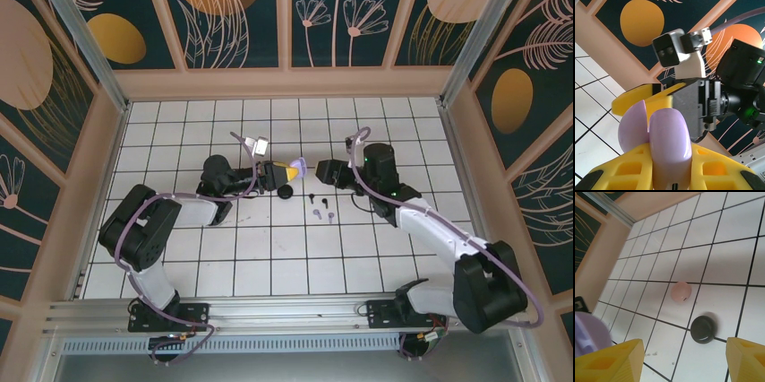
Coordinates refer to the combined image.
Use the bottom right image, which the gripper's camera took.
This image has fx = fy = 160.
- pre-approach TCP alignment for the lilac case at (581,335): Left 6.5 cm; up 0.2 cm.
- the shut black case at (703,329) from gripper fingertips: 18.2 cm.
- jaw tip to the shut pink case at (681,291) distance: 24.6 cm.
- the lilac case at (581,335) forward distance from tips along the gripper's axis: 0.6 cm.
